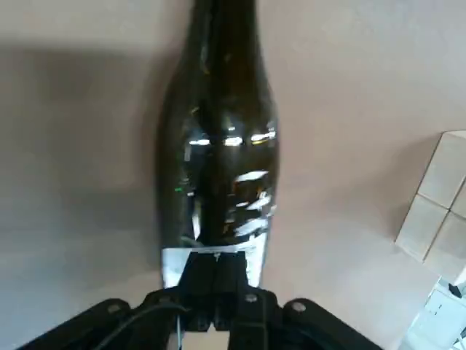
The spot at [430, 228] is 39 millimeters above the work surface.
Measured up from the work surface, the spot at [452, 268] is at 86 millimeters.
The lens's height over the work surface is 205 millimeters.
